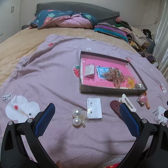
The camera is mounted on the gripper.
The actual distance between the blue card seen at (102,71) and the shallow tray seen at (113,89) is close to 5.0 inches.
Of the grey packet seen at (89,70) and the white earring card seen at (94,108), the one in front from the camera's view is the white earring card.
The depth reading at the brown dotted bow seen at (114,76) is 12.0 inches.
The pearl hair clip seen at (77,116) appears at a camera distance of 7.2 inches.
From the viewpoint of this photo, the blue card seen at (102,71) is 13.8 inches away.
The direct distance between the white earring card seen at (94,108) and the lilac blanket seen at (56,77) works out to 6.8 inches.
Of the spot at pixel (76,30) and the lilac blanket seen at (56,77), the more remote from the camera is the spot at pixel (76,30).
